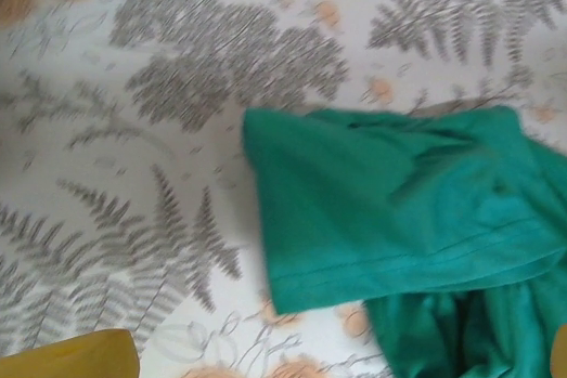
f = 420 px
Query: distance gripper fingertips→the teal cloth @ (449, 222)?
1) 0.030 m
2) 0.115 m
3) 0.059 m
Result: 2
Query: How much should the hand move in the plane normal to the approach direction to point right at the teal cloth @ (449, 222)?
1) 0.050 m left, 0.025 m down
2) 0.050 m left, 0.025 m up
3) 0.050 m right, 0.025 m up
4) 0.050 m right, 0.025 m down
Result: 4
